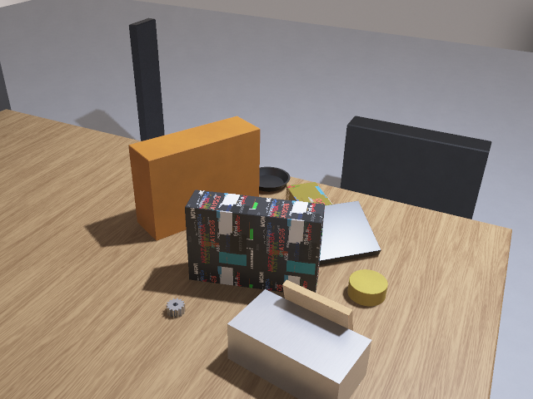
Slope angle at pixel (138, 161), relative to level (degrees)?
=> 90
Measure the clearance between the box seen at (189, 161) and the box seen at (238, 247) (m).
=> 0.07
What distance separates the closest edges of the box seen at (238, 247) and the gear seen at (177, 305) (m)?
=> 0.05
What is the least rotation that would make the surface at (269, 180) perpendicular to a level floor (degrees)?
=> 90
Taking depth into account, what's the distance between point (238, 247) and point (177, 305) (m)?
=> 0.10
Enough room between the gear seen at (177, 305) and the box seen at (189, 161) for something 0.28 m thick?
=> no
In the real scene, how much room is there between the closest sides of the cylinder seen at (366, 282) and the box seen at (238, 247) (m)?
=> 0.04
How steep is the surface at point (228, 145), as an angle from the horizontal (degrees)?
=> 90
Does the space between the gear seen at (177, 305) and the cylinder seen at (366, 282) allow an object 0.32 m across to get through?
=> no
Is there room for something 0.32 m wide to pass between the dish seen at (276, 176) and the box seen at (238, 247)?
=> no
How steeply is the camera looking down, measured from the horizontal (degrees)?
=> 31
